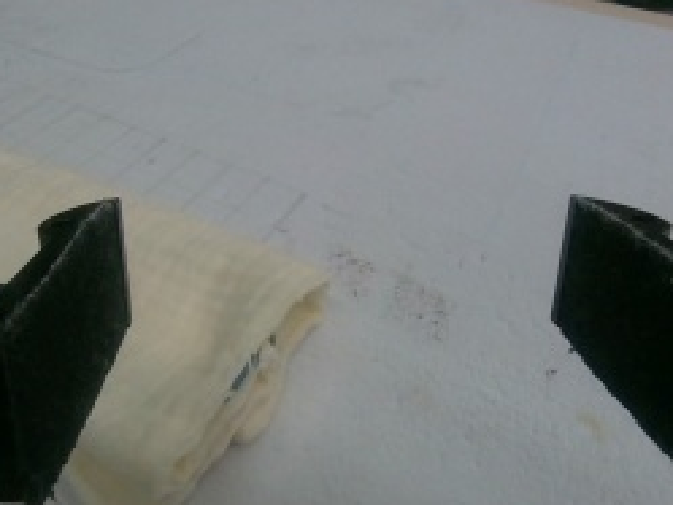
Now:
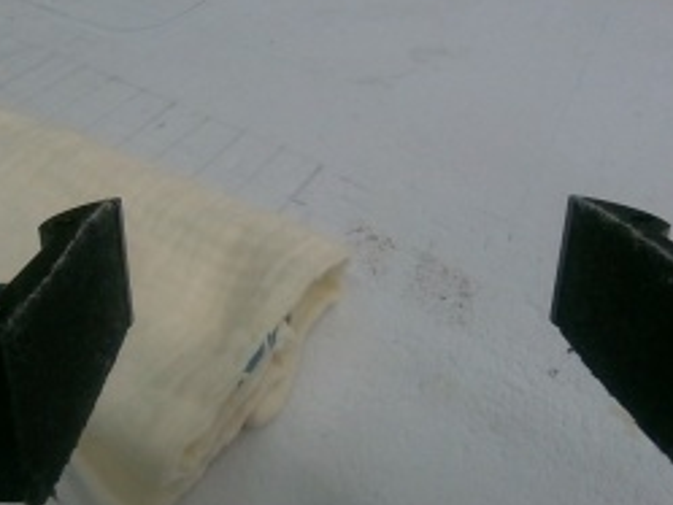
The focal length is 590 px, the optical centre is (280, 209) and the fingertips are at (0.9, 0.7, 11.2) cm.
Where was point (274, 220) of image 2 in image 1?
[259, 247]
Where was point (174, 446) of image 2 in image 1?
[165, 461]
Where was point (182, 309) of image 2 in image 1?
[172, 334]
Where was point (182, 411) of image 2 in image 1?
[172, 428]
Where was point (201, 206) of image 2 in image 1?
[189, 236]
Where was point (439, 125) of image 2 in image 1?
[415, 153]
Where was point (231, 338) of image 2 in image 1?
[217, 360]
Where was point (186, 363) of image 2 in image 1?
[176, 383]
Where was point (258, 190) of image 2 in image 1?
[243, 220]
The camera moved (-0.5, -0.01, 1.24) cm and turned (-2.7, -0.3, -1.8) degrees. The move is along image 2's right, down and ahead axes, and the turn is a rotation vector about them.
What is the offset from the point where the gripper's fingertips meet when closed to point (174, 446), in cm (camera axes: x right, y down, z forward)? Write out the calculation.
Match in image 1: (165, 461)
Lens distortion: small
Without the rotation = (165, 461) rotated by (2.7, 0.3, 1.8) degrees = (163, 425)
Parallax in y = 425 - 446 = -21 px
Pixels from centre = 425 - 209 = 216 px
Depth = (focal length * move down - pixels from centre * move ahead) / parallax = (590 * (-0.01) - 216 * 1.24) / (-21) = (-5.9 - 267.84) / (-21) = -273.74 / (-21) = 13.0 cm
Right of the camera = (x - centre x) * depth / focal length = (174 - 280) * 13.0 / 590 = -2.3 cm
Down from the camera = (y - centre y) * depth / focal length = (446 - 209) * 13.0 / 590 = 5.2 cm
From the fingertips = (right, down, depth) - fingertips = (-2.3, 5.2, 13.0) - (0.9, 0.7, 11.2) = (-3.2, 4.5, 1.8) cm
Is that point where the fingertips would close? no
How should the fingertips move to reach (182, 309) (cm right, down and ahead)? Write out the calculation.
Match in image 1: (172, 334)
Lens distortion: small
Without the rotation = (172, 334) rotated by (2.7, 0.3, 1.8) degrees = (173, 302)
Parallax in x = 173 - 182 = -9 px, too small to triangulate
Estimated depth ~ 17.1 cm
Right of the camera = (x - centre x) * depth / focal length = (182 - 280) * 17.1 / 590 = -2.8 cm
Down from the camera = (y - centre y) * depth / focal length = (309 - 209) * 17.1 / 590 = 2.9 cm
From the fingertips = (right, down, depth) - fingertips = (-2.8, 2.9, 17.1) - (0.9, 0.7, 11.2) = (-3.7, 2.2, 5.9) cm
Is that point where the fingertips would close? no
